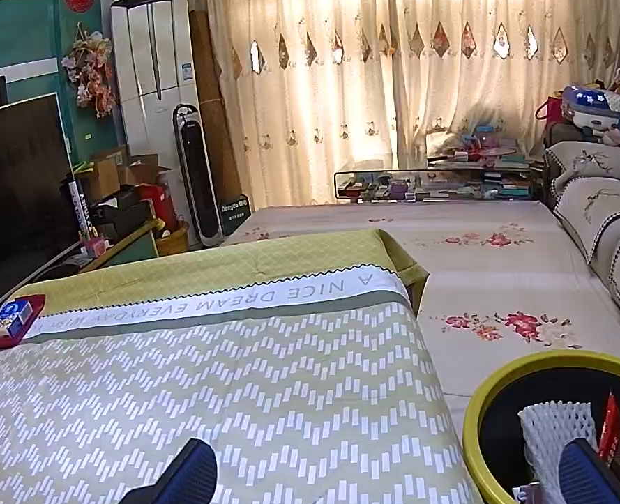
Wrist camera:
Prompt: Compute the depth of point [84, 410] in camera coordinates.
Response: About 349 millimeters

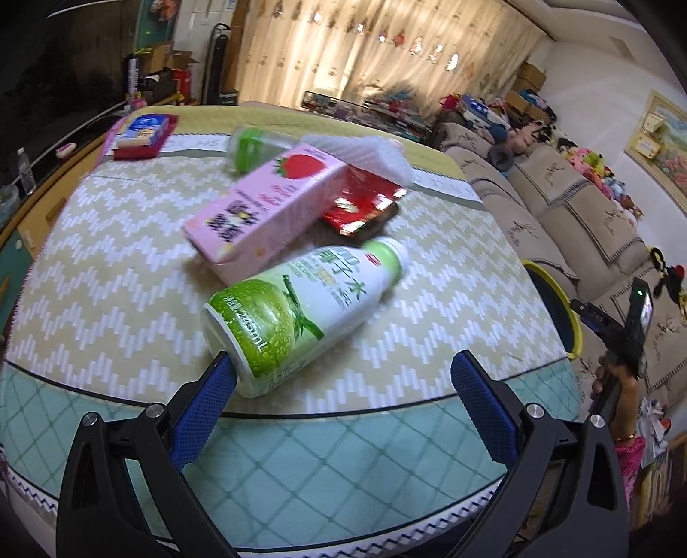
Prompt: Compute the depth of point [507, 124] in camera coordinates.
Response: About 1767 millimeters

